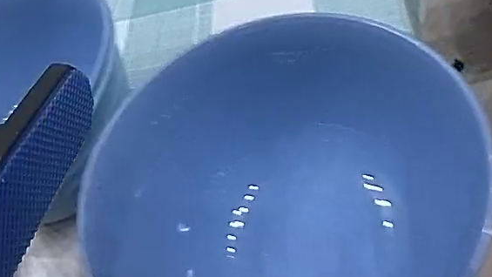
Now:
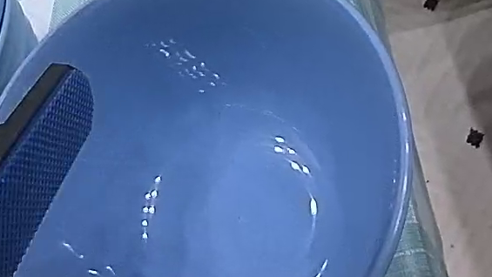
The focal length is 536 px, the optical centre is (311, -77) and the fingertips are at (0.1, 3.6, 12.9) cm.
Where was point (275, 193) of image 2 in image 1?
[356, 220]
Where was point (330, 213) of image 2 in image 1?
[410, 240]
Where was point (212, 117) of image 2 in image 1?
[298, 150]
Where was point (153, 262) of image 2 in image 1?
[238, 269]
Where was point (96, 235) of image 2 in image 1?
[187, 242]
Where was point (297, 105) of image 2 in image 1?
[383, 144]
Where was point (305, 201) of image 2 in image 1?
[383, 228]
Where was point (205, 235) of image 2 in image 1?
[284, 251]
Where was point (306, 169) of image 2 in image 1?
[388, 203]
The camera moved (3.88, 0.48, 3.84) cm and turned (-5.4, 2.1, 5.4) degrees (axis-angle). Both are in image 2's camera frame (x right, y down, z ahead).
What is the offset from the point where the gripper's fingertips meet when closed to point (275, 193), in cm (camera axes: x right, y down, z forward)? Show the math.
In image 1: (356, 220)
Lens distortion: too large to triangulate
Estimated depth ≈ 19.8 cm
Right of the camera ≈ -1.5 cm
Down from the camera ≈ 11.0 cm
Offset = (right, down, depth) - fingertips = (-1.5, 11.0, 19.8) - (0.1, 3.6, 12.9) = (-1.6, 7.4, 6.9) cm
Is that point where the fingertips would close? no
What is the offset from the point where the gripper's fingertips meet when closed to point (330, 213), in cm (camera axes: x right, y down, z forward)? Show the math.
In image 1: (410, 240)
Lens distortion: too large to triangulate
Estimated depth ≈ 17.8 cm
Right of the camera ≈ 0.7 cm
Down from the camera ≈ 10.8 cm
Offset = (right, down, depth) - fingertips = (0.7, 10.8, 17.8) - (0.1, 3.6, 12.9) = (0.6, 7.2, 4.9) cm
Is that point where the fingertips would close? no
